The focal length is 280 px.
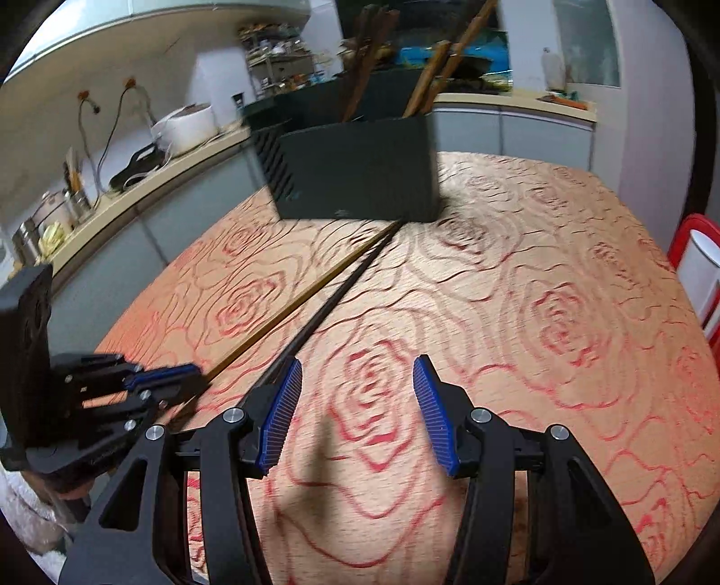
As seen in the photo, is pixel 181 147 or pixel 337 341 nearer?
pixel 337 341

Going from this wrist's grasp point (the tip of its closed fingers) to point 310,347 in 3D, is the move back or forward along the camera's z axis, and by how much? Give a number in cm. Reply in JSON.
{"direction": "forward", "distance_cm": 5.5}

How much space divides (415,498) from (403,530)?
0.017m

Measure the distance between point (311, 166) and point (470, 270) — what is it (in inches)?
7.80

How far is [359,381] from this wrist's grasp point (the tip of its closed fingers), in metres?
0.033

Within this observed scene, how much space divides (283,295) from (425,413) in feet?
0.542

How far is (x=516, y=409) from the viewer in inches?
4.90

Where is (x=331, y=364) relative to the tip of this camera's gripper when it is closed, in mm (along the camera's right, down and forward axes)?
(-18, 7, 43)

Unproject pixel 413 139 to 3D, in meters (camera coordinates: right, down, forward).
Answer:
(0.051, -0.141, 0.220)

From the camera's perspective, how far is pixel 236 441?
68 millimetres

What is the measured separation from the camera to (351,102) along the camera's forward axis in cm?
21.1

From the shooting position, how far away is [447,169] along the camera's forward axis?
0.394 metres

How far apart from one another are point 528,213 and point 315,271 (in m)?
0.246

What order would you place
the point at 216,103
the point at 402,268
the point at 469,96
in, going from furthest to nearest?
the point at 216,103 > the point at 469,96 > the point at 402,268

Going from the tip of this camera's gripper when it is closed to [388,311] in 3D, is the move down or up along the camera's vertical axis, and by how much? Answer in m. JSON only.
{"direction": "up", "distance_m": 0.025}

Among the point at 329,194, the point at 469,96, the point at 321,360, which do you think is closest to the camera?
the point at 321,360

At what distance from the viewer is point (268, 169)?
0.300 meters

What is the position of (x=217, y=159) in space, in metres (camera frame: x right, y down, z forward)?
(-0.437, -0.424, 0.714)

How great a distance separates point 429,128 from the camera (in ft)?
0.715

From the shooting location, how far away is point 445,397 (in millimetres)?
89

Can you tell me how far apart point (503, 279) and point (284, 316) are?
17.5 centimetres

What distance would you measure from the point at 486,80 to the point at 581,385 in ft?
5.160

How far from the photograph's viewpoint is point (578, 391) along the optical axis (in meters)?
0.118

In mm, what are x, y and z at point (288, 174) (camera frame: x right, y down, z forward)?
(-81, -141, 296)

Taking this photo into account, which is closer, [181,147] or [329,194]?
[329,194]

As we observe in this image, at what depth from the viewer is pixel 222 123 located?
3.303ft
